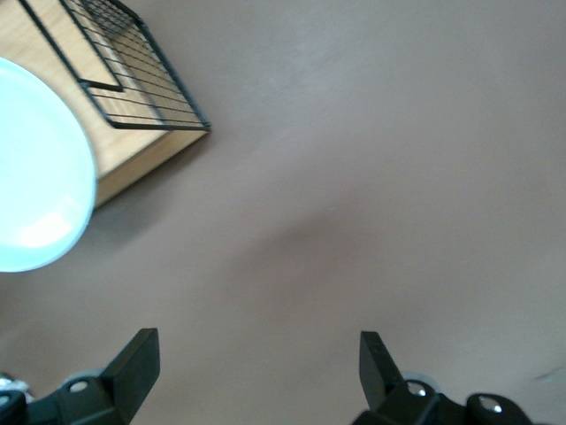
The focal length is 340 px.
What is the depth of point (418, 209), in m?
0.464
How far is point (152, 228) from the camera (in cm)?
49.0
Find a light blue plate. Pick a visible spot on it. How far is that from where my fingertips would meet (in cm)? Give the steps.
Where the fingertips would meet: at (262, 338), depth ~ 16.4 cm
Light blue plate: at (48, 174), depth ~ 30.4 cm
Forward = object depth - fingertip depth = 30.4 - 16.4 = 14.0 cm
Right of the fingertips ~ -20.2 cm
Down from the fingertips ~ -9.5 cm
Distance = sqrt(forward**2 + right**2 + down**2) = sqrt(14.0**2 + (-20.2)**2 + (-9.5)**2) = 26.3 cm
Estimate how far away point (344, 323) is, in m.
0.511
